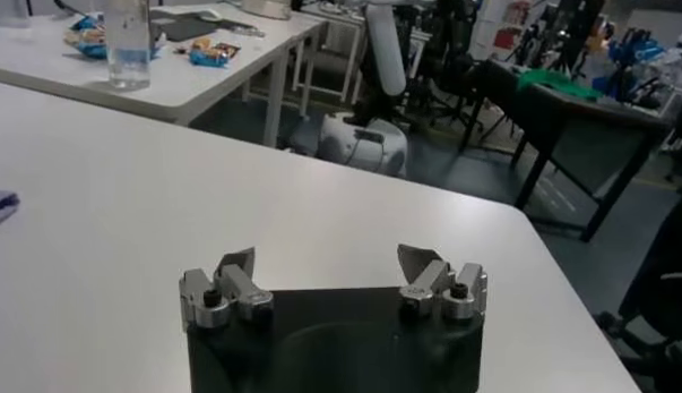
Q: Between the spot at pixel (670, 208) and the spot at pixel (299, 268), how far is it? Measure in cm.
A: Around 380cm
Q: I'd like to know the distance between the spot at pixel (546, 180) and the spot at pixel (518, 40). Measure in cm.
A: Around 255cm
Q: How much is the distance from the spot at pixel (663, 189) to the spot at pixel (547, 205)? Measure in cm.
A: Around 177cm
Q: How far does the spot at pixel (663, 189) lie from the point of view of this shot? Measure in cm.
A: Around 345cm
